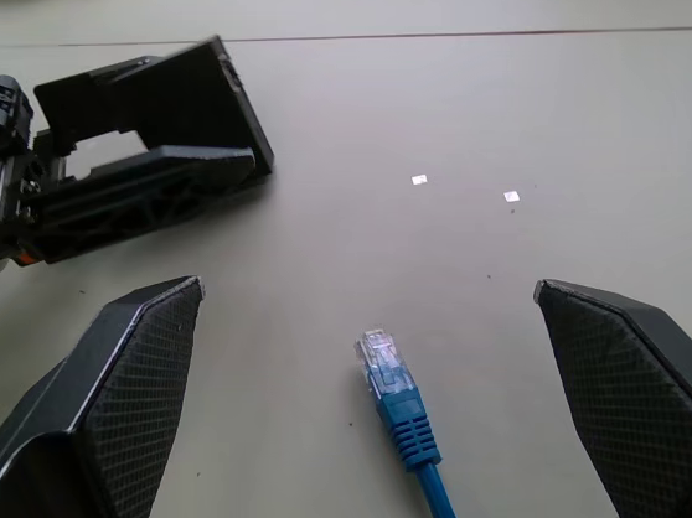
(1) Tell me the distance from the viewpoint to pixel column 357, row 443. Answer in centimetres. Number only.
Solution: 14.6
(2) Quick one: how much further out is pixel column 40, row 89 than pixel column 258, row 412, in centimetres? Number only.
Solution: 3.2
(3) From this vantage point, how far off is pixel column 568, row 384, in centimetres? Number only.
Solution: 9.0
(4) What's the spatial distance between pixel column 25, row 165 and pixel column 568, row 384, in centimetres? Number only.
Solution: 17.2
(5) Pixel column 613, row 357 or pixel column 241, row 218, which one's closer?
Solution: pixel column 613, row 357
(6) Length of the straight line joining pixel column 241, row 218 and pixel column 40, row 89, in centimetres? Number only.
Solution: 9.5
